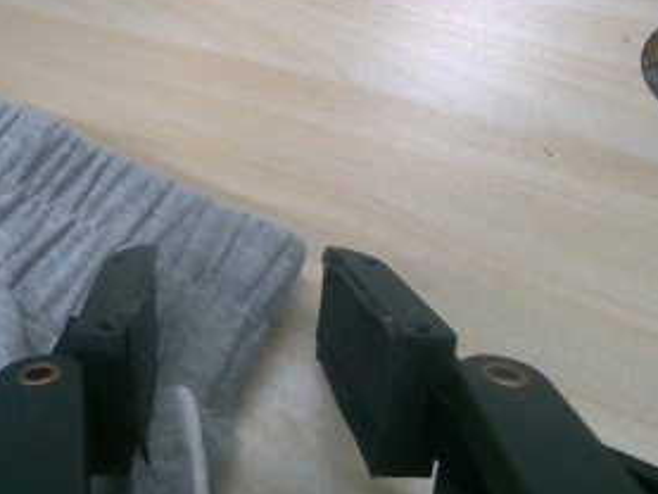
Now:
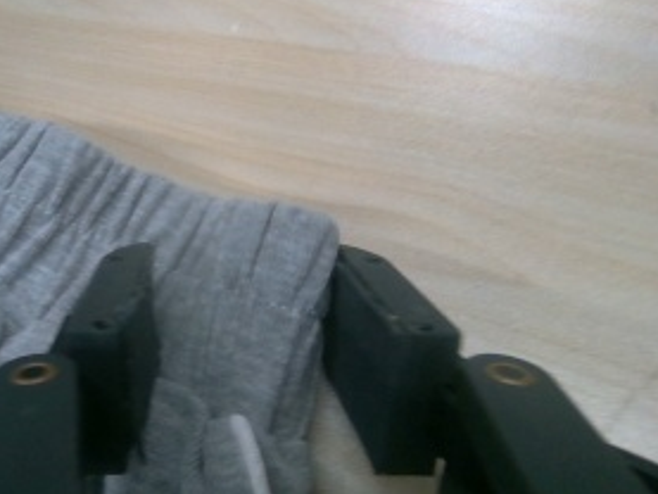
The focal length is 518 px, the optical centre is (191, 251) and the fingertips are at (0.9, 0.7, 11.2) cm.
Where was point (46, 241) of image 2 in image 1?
[7, 208]
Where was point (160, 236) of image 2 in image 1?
[114, 209]
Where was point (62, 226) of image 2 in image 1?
[25, 197]
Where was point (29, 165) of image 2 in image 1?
[2, 139]
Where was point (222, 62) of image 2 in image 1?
[190, 72]
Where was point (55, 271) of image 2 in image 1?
[11, 236]
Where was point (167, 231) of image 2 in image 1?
[123, 206]
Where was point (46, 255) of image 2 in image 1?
[6, 221]
